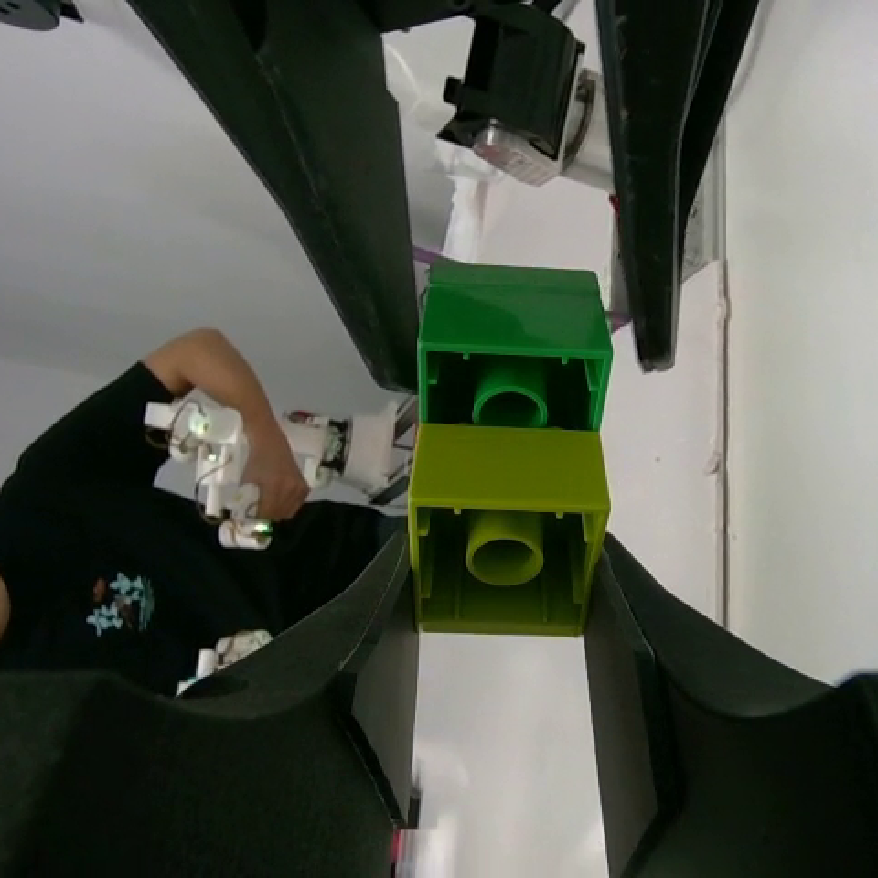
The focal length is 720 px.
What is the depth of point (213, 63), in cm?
10.4
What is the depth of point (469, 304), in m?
0.12
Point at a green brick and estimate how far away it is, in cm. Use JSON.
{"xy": [505, 492], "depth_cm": 11.2}
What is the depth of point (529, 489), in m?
0.11
